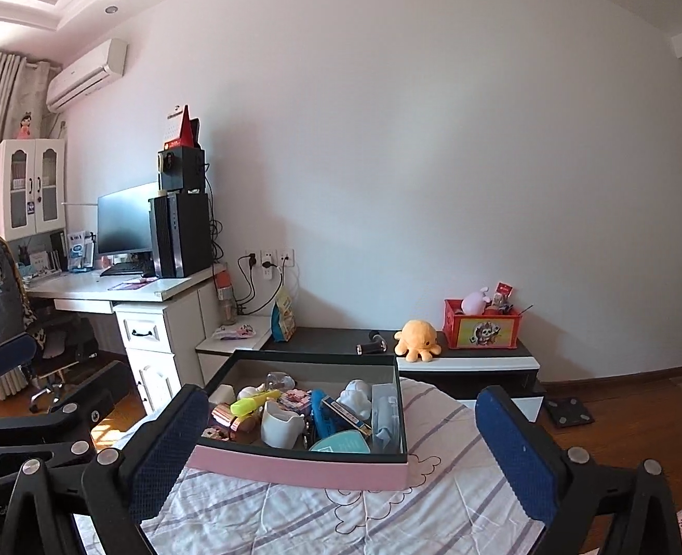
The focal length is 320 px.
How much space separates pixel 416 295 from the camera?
1503mm

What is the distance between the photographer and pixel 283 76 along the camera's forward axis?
1367mm

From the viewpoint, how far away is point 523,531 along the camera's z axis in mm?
208

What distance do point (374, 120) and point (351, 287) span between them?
80.4cm

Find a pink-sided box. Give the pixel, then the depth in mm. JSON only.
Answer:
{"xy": [305, 468], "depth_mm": 301}

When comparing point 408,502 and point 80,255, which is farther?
point 80,255

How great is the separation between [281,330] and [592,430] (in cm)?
168.0

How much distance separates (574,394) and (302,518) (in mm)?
1910

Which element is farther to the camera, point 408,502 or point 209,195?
point 209,195

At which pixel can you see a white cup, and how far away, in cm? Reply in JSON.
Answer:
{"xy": [281, 426], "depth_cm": 35.8}

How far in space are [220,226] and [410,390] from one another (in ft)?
4.482

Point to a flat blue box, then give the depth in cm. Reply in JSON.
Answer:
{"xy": [346, 415], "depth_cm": 39.1}

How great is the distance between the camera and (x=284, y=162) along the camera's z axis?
1456mm

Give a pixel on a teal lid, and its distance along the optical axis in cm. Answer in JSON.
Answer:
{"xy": [341, 444], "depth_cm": 33.3}

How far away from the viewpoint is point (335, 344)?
4.569ft

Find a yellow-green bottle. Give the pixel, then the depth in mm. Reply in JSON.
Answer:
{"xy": [251, 402], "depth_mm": 380}

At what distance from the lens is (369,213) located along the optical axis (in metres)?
1.457

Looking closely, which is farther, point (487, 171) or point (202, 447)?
point (487, 171)

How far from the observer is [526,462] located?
0.071 m

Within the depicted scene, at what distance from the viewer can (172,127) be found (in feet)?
4.025

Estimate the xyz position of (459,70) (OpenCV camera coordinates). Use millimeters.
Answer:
(576, -1021, 1253)

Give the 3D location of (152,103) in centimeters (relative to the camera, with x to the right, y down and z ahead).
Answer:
(-111.8, -106.0, 147.0)
